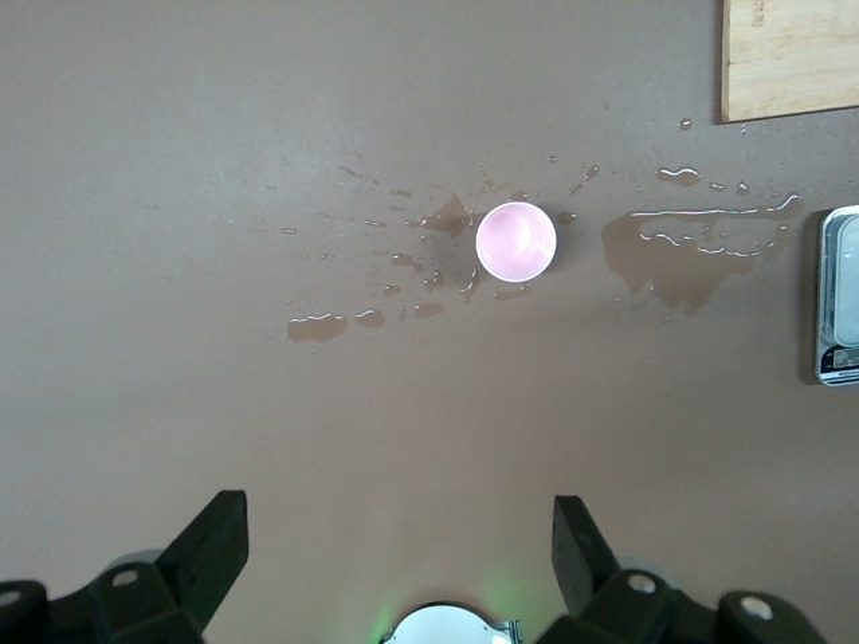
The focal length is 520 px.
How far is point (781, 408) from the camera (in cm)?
62.6
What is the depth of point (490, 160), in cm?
55.9
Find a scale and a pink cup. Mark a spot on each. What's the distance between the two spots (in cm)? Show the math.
Scale: at (839, 228), depth ≈ 53.6 cm
Pink cup: at (517, 238), depth ≈ 51.8 cm
Gap in the image plane ≈ 33.9 cm
Depth gap = 53.6 - 51.8 = 1.8 cm
Straight-line distance = sqrt(gap in the image plane^2 + depth gap^2) = sqrt(33.9^2 + 1.8^2) = 33.9 cm
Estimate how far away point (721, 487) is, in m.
0.66
